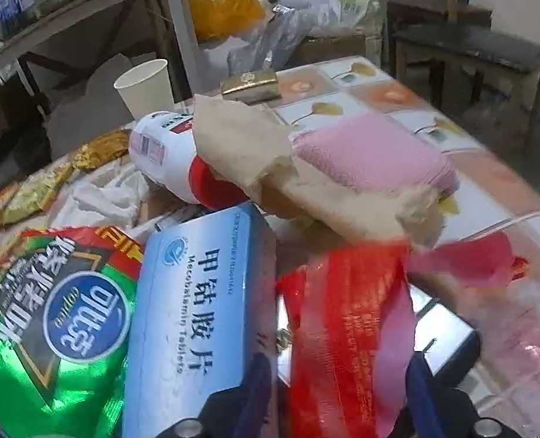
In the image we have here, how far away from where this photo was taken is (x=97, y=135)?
1.327 meters

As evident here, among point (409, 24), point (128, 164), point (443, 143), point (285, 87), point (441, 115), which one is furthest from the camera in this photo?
point (409, 24)

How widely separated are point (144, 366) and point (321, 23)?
1571 millimetres

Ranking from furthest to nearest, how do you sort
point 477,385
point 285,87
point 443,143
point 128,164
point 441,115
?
point 285,87
point 128,164
point 441,115
point 443,143
point 477,385

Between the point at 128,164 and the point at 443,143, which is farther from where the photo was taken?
the point at 128,164

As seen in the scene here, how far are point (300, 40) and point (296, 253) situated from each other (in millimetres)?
1400

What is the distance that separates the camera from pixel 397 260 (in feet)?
0.446

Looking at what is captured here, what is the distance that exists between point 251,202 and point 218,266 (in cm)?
3.6

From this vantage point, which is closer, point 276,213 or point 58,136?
point 276,213

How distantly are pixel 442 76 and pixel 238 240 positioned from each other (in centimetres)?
131.3

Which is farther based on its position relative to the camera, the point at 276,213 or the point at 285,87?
the point at 285,87

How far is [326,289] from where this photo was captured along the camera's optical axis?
130 mm

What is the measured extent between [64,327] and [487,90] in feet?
6.101

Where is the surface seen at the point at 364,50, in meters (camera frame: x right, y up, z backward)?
(0.385, 0.776, -1.454)

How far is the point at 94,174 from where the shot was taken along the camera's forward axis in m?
0.424

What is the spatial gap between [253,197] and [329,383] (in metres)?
0.095

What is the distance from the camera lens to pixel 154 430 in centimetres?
13.1

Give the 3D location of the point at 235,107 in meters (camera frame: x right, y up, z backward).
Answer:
(-0.022, 0.066, -0.204)

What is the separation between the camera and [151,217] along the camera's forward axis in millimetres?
309

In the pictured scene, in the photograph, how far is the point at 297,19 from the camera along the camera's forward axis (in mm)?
1331

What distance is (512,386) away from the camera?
13.6 cm

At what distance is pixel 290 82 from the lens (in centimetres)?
49.4

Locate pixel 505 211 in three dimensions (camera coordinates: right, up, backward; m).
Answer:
(0.176, 0.012, -0.229)
